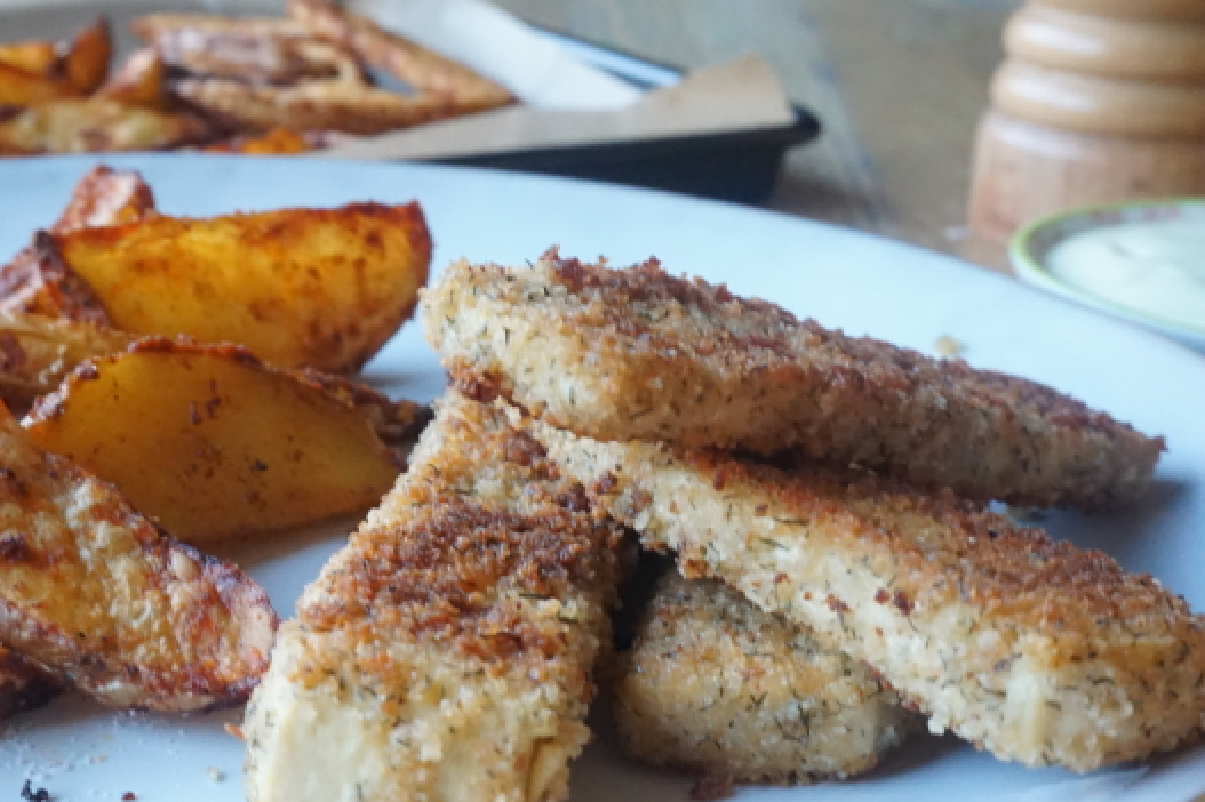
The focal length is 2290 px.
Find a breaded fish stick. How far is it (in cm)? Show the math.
Location: (764, 382)
Opposite edges: (421, 307), (1155, 464)
Size in the image = √((1155 − 421)² + (464 − 307)²) = 751 px
Real size ≈ 9.6 cm
Distance = focal length × real size ÷ size in the image = 2290 × 9.6 ÷ 751 = 29.3 cm
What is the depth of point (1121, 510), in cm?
32.4
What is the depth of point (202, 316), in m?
0.367
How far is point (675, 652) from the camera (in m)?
0.279
